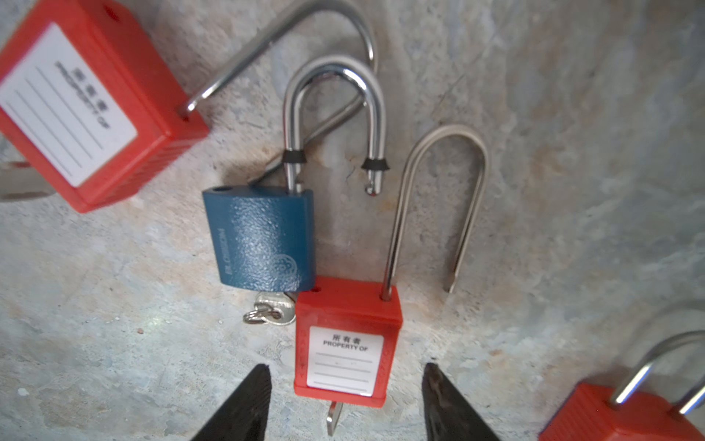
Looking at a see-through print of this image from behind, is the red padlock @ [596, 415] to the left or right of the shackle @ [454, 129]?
left
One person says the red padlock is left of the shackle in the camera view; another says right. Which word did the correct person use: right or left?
right
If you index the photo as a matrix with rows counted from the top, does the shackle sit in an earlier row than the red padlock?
yes
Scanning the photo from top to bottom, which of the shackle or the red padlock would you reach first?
the shackle
